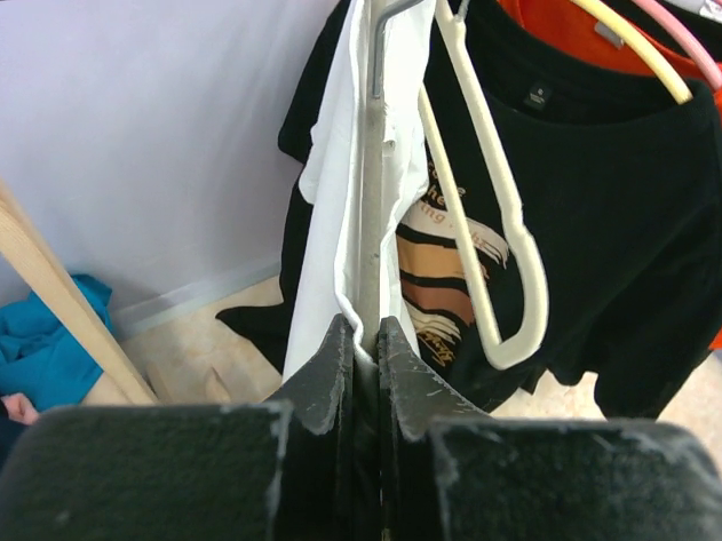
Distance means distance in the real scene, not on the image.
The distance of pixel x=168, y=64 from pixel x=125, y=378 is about 0.30 m.
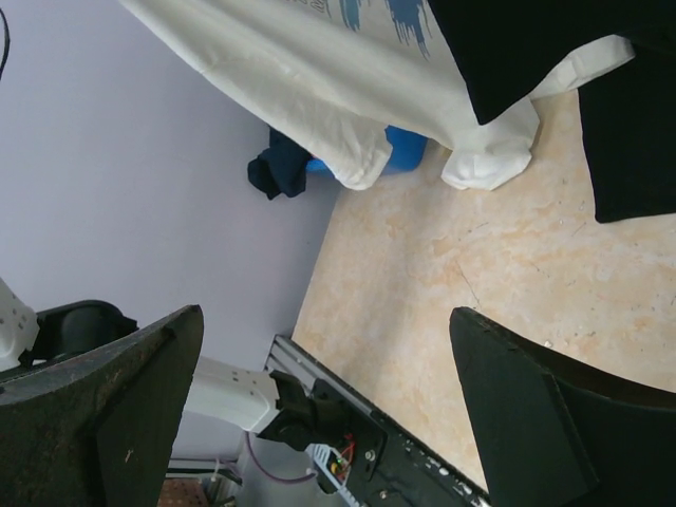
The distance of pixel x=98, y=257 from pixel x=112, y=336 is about 0.36 m.
